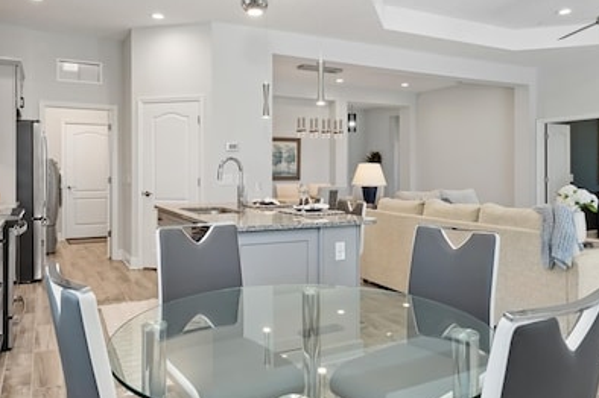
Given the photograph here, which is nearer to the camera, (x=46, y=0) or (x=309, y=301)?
(x=309, y=301)

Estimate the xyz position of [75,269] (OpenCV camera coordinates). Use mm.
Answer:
(-2691, 840, 6053)

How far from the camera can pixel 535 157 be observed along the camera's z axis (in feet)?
26.7

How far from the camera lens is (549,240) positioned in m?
3.39

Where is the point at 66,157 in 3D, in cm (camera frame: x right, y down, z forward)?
(-392, -71, 837)

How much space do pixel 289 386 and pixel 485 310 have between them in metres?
1.00

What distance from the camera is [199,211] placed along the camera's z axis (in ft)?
13.5

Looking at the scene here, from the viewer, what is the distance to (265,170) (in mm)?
6008

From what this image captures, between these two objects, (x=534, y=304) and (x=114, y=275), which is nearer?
(x=534, y=304)

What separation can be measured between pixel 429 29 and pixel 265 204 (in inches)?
129

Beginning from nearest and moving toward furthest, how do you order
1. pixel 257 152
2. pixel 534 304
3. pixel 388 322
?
1. pixel 388 322
2. pixel 534 304
3. pixel 257 152

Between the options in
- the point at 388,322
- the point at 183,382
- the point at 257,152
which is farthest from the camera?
the point at 257,152

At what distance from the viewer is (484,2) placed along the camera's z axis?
18.4 feet

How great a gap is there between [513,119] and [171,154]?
234 inches

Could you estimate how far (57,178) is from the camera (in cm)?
752

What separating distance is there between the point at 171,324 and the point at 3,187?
3.74 m

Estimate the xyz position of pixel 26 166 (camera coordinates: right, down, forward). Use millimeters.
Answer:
(-2789, -338, 5090)

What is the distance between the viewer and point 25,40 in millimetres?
5888

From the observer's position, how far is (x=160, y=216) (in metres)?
4.51

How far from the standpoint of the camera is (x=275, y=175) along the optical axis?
10872 millimetres

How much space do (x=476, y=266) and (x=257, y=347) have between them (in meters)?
0.99

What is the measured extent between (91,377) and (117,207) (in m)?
5.88

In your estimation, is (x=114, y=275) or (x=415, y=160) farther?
(x=415, y=160)
